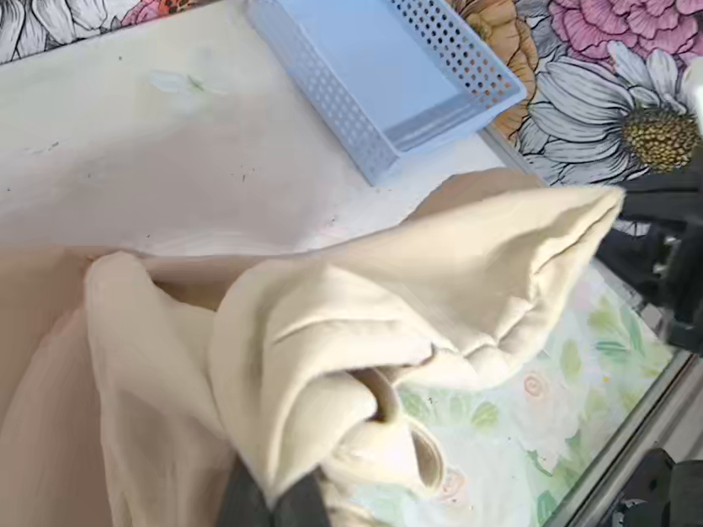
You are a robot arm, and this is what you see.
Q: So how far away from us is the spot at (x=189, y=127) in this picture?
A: 66.1 centimeters from the camera.
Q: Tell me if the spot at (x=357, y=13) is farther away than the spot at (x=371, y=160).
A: yes
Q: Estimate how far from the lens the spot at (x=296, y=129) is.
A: The depth is 72.0 centimeters.
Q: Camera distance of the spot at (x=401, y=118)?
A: Its depth is about 79.1 centimeters.
